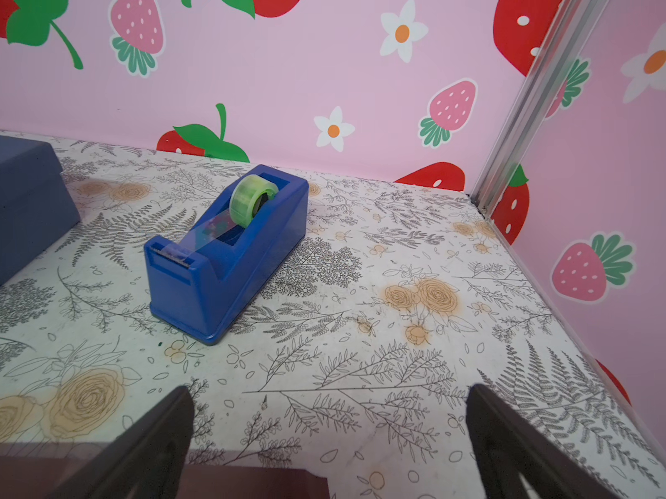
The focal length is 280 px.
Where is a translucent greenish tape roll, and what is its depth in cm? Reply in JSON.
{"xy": [252, 201], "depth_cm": 22.4}
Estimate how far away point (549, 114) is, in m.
0.392
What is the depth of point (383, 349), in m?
0.227
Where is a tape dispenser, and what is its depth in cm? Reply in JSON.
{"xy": [224, 255], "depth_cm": 20.8}
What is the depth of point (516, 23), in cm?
37.0
